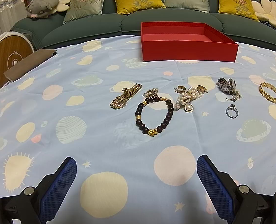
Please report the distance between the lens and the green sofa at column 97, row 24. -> 946 millimetres
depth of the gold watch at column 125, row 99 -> 243 millimetres
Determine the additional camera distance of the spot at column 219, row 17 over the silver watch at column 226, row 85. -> 651 millimetres
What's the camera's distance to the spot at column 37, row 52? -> 503 millimetres
